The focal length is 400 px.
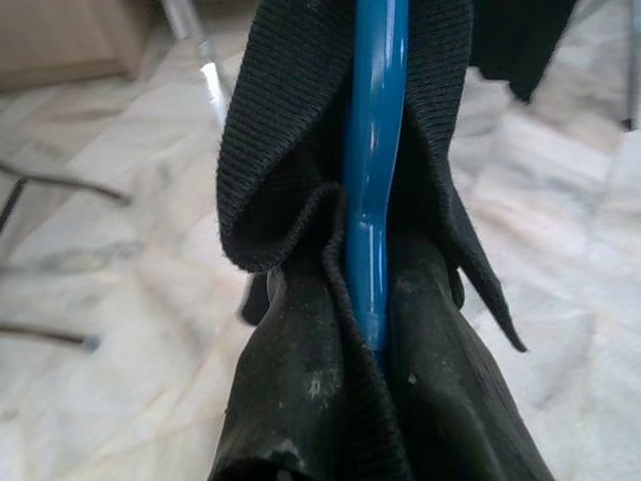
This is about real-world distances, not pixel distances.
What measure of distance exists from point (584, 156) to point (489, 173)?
0.837 ft

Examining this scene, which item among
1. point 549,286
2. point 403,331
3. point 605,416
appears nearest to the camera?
point 403,331

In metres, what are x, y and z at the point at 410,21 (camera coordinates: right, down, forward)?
(0.018, -0.044, 0.079)

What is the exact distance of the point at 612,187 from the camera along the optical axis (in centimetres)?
96.7

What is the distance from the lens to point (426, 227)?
3.39 inches

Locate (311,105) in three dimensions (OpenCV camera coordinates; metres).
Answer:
(-0.002, -0.026, 0.077)

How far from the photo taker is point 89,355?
81.8 centimetres

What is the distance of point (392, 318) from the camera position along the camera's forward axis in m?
0.07

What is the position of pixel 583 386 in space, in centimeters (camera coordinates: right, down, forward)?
(47.8, 25.8, 73.0)

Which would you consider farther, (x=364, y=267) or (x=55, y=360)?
(x=55, y=360)

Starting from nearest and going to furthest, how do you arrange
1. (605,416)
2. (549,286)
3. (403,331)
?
(403,331), (605,416), (549,286)

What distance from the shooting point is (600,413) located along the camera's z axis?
69.6 centimetres

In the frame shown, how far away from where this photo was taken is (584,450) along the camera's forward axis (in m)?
0.66

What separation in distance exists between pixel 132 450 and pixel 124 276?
0.36 meters

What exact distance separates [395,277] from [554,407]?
31.60 inches

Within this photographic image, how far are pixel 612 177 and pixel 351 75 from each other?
115.9cm

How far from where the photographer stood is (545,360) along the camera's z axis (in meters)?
0.76

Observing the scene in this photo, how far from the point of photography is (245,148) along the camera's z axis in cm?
7.6

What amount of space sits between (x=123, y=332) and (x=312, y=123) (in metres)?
0.89

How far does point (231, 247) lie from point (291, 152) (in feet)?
0.07

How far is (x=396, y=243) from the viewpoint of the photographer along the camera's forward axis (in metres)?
0.08

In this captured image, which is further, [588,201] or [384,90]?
[588,201]

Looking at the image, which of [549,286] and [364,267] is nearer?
[364,267]
